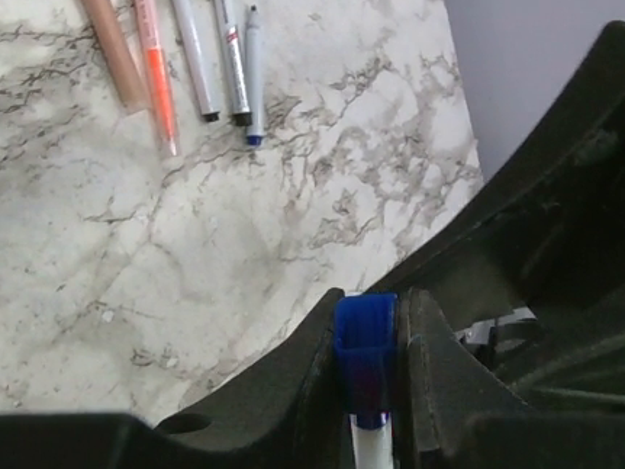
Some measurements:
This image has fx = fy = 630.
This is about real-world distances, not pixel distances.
| direct distance the point at (97, 41)–the point at (425, 325) | 10.1 inches. |
| camera depth of the point at (516, 222) | 6.9 inches. |
| Distance (the point at (250, 48), the point at (386, 414)) | 11.8 inches. |
| closest between the point at (614, 363) and the point at (245, 182) | The point at (614, 363). |
| distance from camera to the point at (425, 325) | 4.4 inches. |
| the point at (245, 182) to the point at (614, 363) dist | 10.5 inches. |
| depth reading for the point at (97, 41) | 12.2 inches. |
| the point at (250, 48) observed depth | 15.3 inches. |
